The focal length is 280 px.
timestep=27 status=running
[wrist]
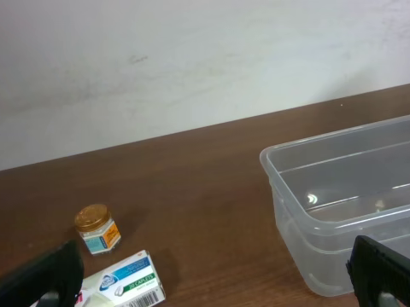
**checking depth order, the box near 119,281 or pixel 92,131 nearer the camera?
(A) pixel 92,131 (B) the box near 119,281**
B

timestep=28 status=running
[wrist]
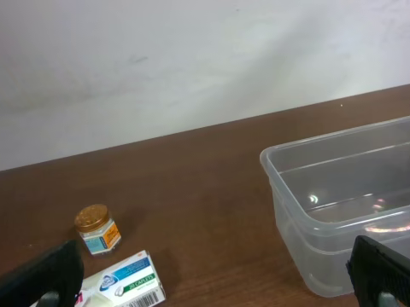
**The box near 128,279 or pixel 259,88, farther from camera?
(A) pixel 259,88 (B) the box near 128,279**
A

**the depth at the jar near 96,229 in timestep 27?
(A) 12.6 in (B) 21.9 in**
A

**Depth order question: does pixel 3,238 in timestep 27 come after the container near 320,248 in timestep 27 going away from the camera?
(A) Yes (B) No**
A

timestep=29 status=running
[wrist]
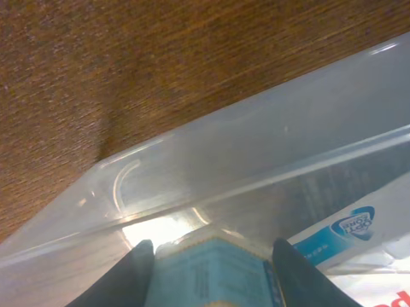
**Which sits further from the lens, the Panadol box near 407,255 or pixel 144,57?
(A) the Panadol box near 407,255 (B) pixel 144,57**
B

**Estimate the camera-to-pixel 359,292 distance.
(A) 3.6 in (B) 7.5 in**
A

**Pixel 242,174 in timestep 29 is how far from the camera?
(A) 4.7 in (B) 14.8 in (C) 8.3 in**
A

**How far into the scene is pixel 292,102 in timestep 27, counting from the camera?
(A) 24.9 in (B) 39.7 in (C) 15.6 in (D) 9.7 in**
A

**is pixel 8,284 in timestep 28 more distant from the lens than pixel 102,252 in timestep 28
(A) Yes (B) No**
B

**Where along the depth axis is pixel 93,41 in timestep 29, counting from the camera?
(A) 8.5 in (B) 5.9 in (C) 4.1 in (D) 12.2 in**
C

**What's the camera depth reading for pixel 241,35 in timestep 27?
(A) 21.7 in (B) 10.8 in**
A

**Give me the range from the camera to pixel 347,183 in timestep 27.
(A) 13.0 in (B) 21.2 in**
A

